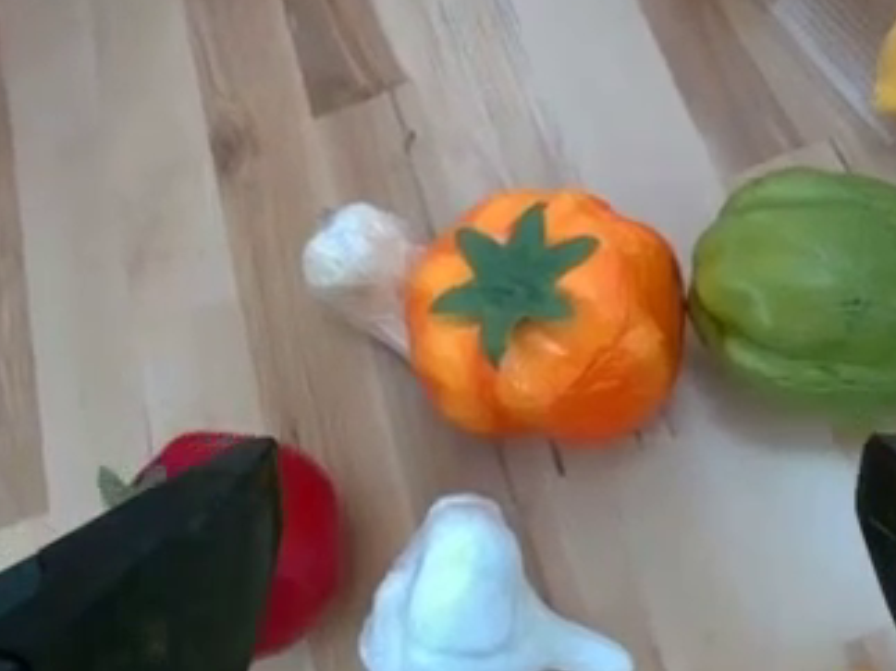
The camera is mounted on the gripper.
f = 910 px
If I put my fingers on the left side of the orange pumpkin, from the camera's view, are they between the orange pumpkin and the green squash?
no
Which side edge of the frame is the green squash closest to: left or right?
right
